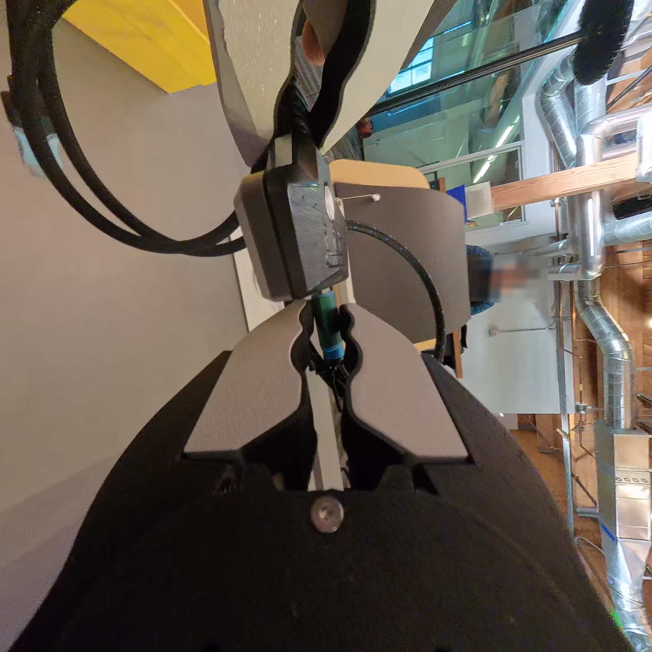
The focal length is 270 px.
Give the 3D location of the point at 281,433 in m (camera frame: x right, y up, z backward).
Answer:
(-0.011, -0.027, -0.068)

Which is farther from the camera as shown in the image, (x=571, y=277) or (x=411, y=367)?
(x=571, y=277)

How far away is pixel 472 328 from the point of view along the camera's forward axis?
4.403m

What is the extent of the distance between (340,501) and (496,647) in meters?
0.027

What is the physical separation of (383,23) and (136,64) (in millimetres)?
358

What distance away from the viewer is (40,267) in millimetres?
213

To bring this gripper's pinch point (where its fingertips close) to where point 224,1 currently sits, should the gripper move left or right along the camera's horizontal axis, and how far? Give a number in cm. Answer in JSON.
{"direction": "left", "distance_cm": 2.8}

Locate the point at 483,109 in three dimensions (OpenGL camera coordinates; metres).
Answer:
(2.589, 3.574, -4.509)

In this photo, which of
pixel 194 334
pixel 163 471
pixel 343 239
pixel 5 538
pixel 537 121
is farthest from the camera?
pixel 537 121

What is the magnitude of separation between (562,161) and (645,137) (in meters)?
1.164

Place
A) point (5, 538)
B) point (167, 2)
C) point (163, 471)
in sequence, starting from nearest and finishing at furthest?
point (163, 471) < point (5, 538) < point (167, 2)

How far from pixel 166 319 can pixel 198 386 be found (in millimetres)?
279

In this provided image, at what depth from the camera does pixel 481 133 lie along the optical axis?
4628 mm

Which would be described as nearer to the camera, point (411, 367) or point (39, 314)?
point (411, 367)

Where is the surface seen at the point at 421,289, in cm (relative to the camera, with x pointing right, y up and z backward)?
(18.4, 7.0, -52.5)

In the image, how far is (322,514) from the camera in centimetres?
5.1

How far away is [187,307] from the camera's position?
34.7cm

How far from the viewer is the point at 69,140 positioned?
0.113m

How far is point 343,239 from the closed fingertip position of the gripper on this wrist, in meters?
0.035

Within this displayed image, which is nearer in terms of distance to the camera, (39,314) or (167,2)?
(39,314)

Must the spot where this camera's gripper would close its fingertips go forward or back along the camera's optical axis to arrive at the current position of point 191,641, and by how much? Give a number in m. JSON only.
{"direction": "back", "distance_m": 0.107}

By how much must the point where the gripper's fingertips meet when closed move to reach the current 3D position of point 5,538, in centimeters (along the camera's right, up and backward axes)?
(-21.2, -15.1, -3.7)

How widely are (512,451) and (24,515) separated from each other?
0.300m

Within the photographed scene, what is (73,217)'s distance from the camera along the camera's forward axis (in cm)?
23.8

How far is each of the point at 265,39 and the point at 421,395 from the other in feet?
0.384

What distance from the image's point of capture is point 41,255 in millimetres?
214

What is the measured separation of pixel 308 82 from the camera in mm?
3480
